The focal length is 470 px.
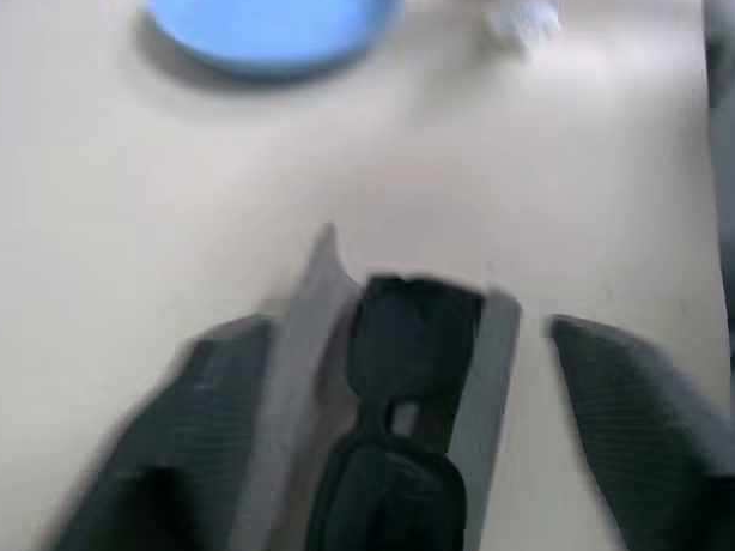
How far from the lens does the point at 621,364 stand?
0.253ft

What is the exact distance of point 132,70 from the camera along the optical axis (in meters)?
0.34

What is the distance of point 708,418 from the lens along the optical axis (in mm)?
63

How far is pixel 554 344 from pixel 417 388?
0.305 feet

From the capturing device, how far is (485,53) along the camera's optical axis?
1.179 ft

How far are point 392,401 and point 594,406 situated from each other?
11.1cm

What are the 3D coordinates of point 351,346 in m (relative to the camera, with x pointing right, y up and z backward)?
(-0.007, -0.031, -0.205)

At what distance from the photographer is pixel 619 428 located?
0.246ft

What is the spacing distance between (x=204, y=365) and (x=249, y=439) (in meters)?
0.02

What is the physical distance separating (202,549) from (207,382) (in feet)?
0.08

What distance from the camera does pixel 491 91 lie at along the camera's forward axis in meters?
0.34

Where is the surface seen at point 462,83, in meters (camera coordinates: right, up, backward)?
(0.069, 0.139, -0.341)

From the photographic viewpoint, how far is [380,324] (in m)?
0.21

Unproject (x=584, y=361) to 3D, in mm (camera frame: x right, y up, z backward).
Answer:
(42, -16, -89)

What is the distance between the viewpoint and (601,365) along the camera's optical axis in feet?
0.27

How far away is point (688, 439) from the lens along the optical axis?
61 mm
